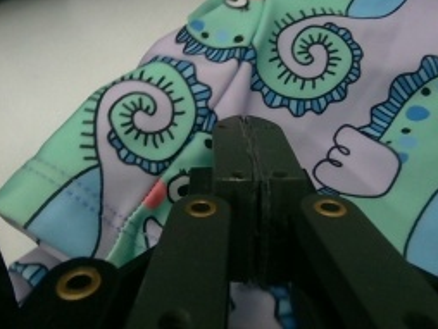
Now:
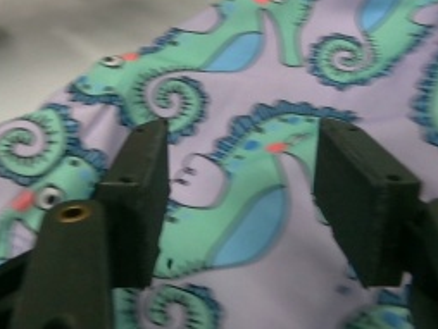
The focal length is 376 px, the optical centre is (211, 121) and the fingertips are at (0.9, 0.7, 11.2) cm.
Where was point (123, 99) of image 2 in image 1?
[255, 53]
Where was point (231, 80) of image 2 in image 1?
[385, 26]
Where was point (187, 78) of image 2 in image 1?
[331, 25]
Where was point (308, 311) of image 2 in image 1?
out of view
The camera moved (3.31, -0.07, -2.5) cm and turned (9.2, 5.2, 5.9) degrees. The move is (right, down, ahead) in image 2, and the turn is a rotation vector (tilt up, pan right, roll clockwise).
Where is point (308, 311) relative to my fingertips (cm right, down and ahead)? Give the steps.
In image 1: out of view, so can't triangulate
Estimated depth ≈ 11.2 cm
Right of the camera = (x - centre x) * depth / focal length = (308 - 211) * 11.2 / 376 = 2.9 cm
Down from the camera = (y - centre y) * depth / focal length = (311 - 121) * 11.2 / 376 = 5.7 cm
Offset = (right, down, depth) - fingertips = (2.9, 5.7, 11.2) - (0.9, 0.7, 11.2) = (2.0, 5.0, 0.0) cm
Between the fingers? no
